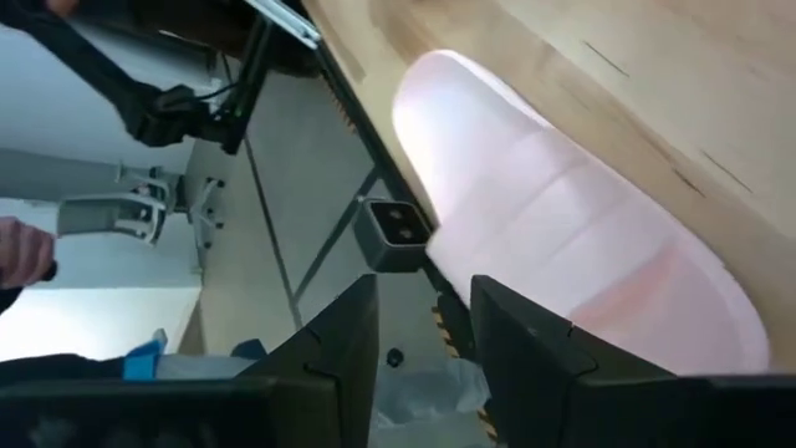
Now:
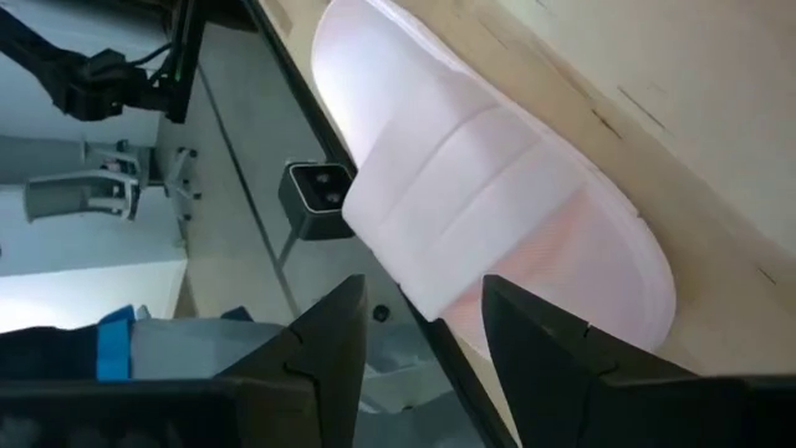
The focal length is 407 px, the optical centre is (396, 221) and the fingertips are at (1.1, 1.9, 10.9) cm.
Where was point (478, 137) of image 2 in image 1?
[573, 190]
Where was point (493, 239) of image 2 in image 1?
[583, 282]
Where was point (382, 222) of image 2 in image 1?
[470, 259]
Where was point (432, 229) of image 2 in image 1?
[522, 269]
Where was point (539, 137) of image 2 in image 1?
[631, 192]
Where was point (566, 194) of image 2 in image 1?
[657, 246]
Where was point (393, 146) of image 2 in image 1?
[488, 191]
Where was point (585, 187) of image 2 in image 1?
[674, 239]
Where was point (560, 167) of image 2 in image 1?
[651, 219]
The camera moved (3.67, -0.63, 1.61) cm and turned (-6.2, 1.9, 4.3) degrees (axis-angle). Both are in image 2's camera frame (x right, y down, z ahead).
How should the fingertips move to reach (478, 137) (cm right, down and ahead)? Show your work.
Match in image 1: (573, 190)
Lens distortion: small
Without the rotation = (573, 190) rotated by (6.2, -1.9, -4.3) degrees = (555, 133)
Parallax in x = 555 - 478 = 77 px
Pixels from centre = 555 - 396 = 159 px
Depth = (focal length * move right - pixels from centre * move ahead) / parallax = (407 * 3.67 - 159 * 1.61) / 77 = (1493.69 - 255.99) / 77 = 1237.7 / 77 = 16.1 cm
Right of the camera = (x - centre x) * depth / focal length = (478 - 396) * 16.1 / 407 = 3.2 cm
Down from the camera = (y - centre y) * depth / focal length = (137 - 221) * 16.1 / 407 = -3.3 cm
From the fingertips = (right, down, depth) - fingertips = (3.2, -3.3, 16.1) - (1.1, 1.9, 10.9) = (2.1, -5.2, 5.2) cm
Between the fingers? no
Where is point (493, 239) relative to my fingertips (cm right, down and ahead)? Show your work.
Match in image 1: (583, 282)
Lens distortion: small
Without the rotation = (583, 282) rotated by (6.2, -1.9, -4.3) degrees = (568, 224)
Parallax in x = 568 - 493 = 75 px
Pixels from centre = 568 - 396 = 172 px
Depth = (focal length * move right - pixels from centre * move ahead) / parallax = (407 * 3.67 - 172 * 1.61) / 75 = (1493.69 - 276.92) / 75 = 1216.77 / 75 = 16.2 cm
Right of the camera = (x - centre x) * depth / focal length = (493 - 396) * 16.2 / 407 = 3.9 cm
Down from the camera = (y - centre y) * depth / focal length = (239 - 221) * 16.2 / 407 = 0.7 cm
From the fingertips = (right, down, depth) - fingertips = (3.9, 0.7, 16.2) - (1.1, 1.9, 10.9) = (2.8, -1.2, 5.3) cm
Between the fingers? no
